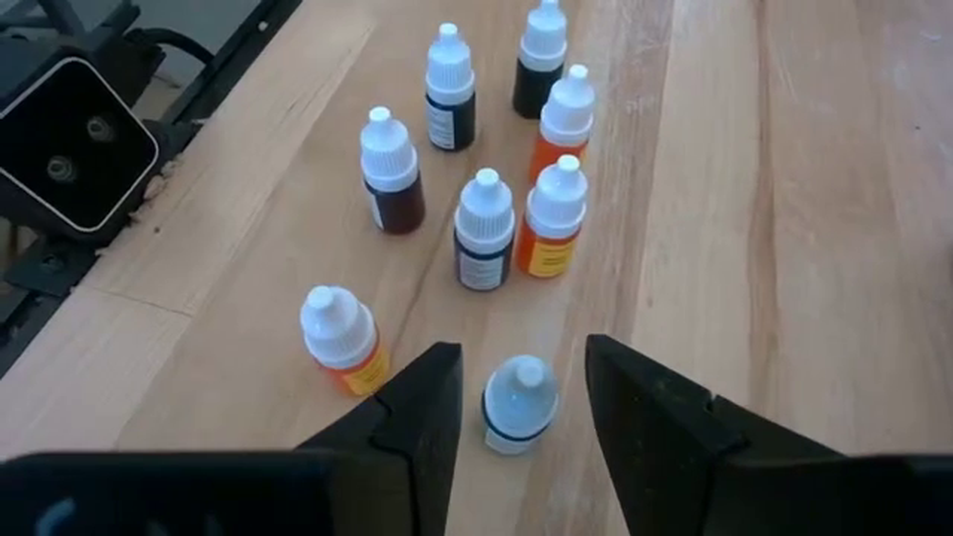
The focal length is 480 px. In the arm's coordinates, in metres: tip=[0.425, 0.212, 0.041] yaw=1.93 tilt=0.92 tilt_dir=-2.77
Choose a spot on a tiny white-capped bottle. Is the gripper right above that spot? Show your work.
Tiny white-capped bottle: at (343, 335)
Spot straight below the gripper: (525, 352)
Offset right in the image ≈ -0.043 m
Offset up in the image ≈ 0.005 m
Image right, in the arm's axes = (cos(yaw), sin(yaw)) = (cos(1.93), sin(1.93)) = (-0.352, 0.936)
Image up, in the arm's axes = (-sin(yaw), cos(yaw)) = (-0.936, -0.352)
Move = offset right × image right + offset up × image up = -0.043 × (-0.352, 0.936) + 0.005 × (-0.936, -0.352) = (0.010, -0.042) m
Target = tip + move = (0.425, 0.212) + (0.010, -0.042) = (0.435, 0.170) m
Distance to move = √(0.010² + (-0.042)²) = 0.043 m
Lined up (within 0.02 m)? 0.043 ≥ 0.02, so no
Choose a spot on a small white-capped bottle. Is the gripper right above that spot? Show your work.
Small white-capped bottle: at (484, 218)
Spot straight below the gripper: (525, 352)
Offset right in the image ≈ -0.008 m
Offset up in the image ≈ 0.040 m
Image right, in the arm's axes = (cos(yaw), sin(yaw)) = (cos(1.93), sin(1.93)) = (-0.352, 0.936)
Image up, in the arm's axes = (-sin(yaw), cos(yaw)) = (-0.936, -0.352)
Move = offset right × image right + offset up × image up = -0.008 × (-0.352, 0.936) + 0.040 × (-0.936, -0.352) = (-0.035, -0.022) m
Target = tip + move = (0.425, 0.212) + (-0.035, -0.022) = (0.390, 0.190) m
Distance to move = √((-0.035)² + (-0.022)²) = 0.041 m
Lined up (within 0.02 m)? 0.041 ≥ 0.02, so no
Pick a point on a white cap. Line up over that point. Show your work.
White cap: at (451, 76)
Spot straight below the gripper: (525, 352)
Offset right in the image ≈ -0.020 m
Offset up in the image ≈ 0.104 m
Image right, in the arm's axes = (cos(yaw), sin(yaw)) = (cos(1.93), sin(1.93)) = (-0.352, 0.936)
Image up, in the arm's axes = (-sin(yaw), cos(yaw)) = (-0.936, -0.352)
Move = offset right × image right + offset up × image up = -0.020 × (-0.352, 0.936) + 0.104 × (-0.936, -0.352) = (-0.090, -0.055) m
Target = tip + move = (0.425, 0.212) + (-0.090, -0.055) = (0.335, 0.157) m
Distance to move = √((-0.090)² + (-0.055)²) = 0.105 m
Lined up to begin with (within 0.02 m)? 0.105 ≥ 0.02, so no
